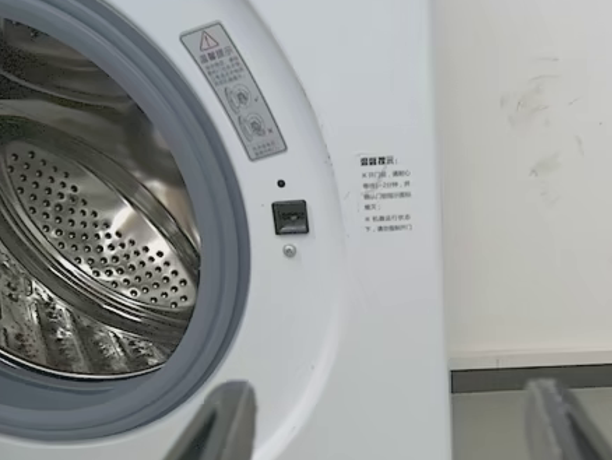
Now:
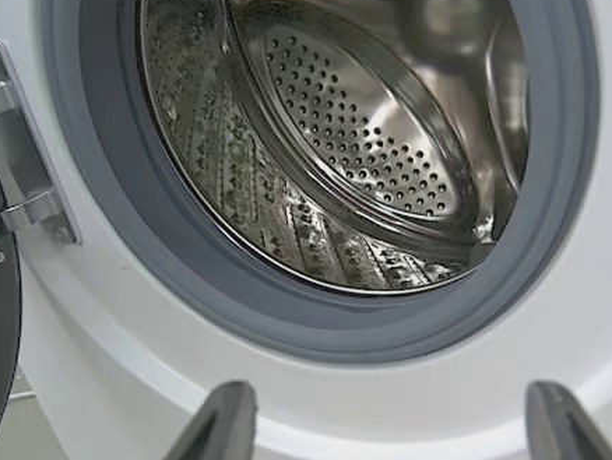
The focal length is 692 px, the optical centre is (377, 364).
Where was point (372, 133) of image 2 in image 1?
[113, 236]
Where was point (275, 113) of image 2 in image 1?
[19, 219]
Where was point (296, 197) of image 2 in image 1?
[43, 296]
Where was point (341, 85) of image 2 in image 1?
[81, 194]
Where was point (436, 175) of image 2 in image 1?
[177, 272]
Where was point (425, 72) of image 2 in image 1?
[155, 184]
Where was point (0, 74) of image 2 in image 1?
out of view
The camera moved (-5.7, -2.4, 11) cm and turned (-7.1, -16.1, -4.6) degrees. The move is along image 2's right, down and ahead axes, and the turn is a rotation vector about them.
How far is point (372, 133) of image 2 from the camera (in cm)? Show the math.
In image 1: (113, 236)
Lens distortion: small
Corrected for the turn = (113, 236) rotated by (7.1, 16.1, 4.6) degrees = (328, 143)
Disparity in x = 328 - 372 = -44 px
Pixels from centre = 328 - 377 = -49 px
Depth = (focal length · move right - pixels from centre · move ahead) / disparity = (692 · (-5.7) - (-49) · 11) / (-44) = (-3944.4 - (-539)) / (-44) = -3405.4 / (-44) = 77.4 cm
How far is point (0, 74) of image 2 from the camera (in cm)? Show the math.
In image 1: out of view, so can't triangulate
Estimated depth ≈ 44.6 cm
